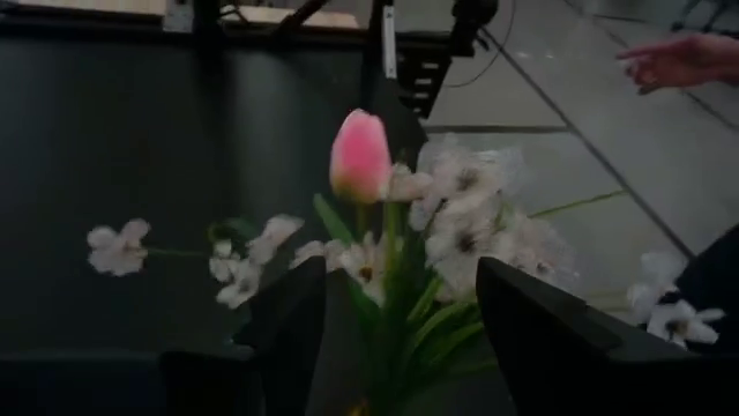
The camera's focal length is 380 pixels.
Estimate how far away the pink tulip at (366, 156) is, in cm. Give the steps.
Real size ≈ 2.9 cm
Edge pixels: (331, 156), (389, 156)
Size in the image = 389 - 331 = 58 px
Distance from the camera = focal length * real size / size in the image = 380 * 2.9 / 58 = 19.0 cm
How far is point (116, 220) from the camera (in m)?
0.468
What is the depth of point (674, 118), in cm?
299.4
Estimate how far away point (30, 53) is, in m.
0.631
